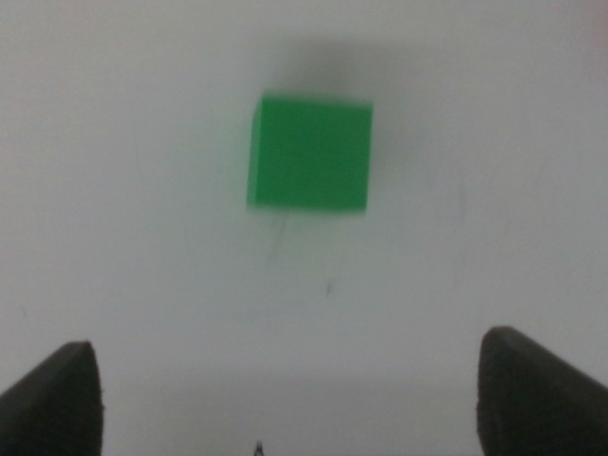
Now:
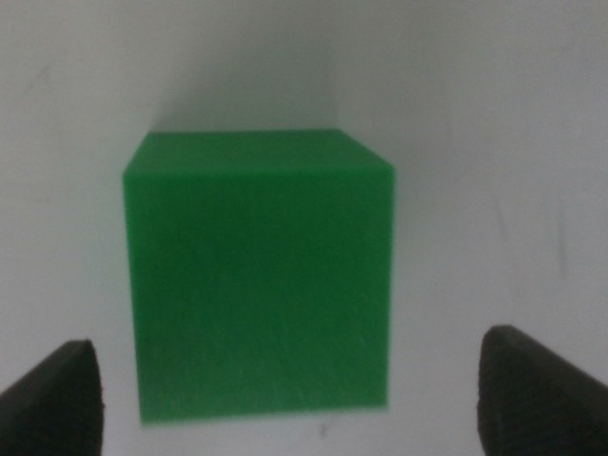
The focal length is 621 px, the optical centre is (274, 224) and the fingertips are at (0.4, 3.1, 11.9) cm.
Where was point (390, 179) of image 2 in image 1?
[370, 113]
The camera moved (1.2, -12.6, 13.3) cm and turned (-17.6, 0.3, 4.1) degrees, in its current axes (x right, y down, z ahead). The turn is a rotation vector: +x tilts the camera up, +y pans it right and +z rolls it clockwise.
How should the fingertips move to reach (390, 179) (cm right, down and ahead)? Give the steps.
Match in image 1: (370, 113)
Lens distortion: small
Without the rotation = (370, 113) rotated by (17.6, -0.3, -4.1) degrees = (361, -110)
Parallax in y = -110 - 179 = -289 px
Pixels from centre = -110 - 224 = -334 px
Depth = (focal length * move down - pixels from centre * move ahead) / parallax = (621 * (-12.6) - (-334) * 13.3) / (-289) = (-7824.6 - (-4442.2)) / (-289) = -3382.4 / (-289) = 11.7 cm
Right of the camera = (x - centre x) * depth / focal length = (390 - 274) * 11.7 / 621 = 2.2 cm
Down from the camera = (y - centre y) * depth / focal length = (179 - 224) * 11.7 / 621 = -0.8 cm
Offset = (right, down, depth) - fingertips = (2.2, -0.8, 11.7) - (0.4, 3.1, 11.9) = (1.8, -3.9, -0.2) cm
Between the fingers? no
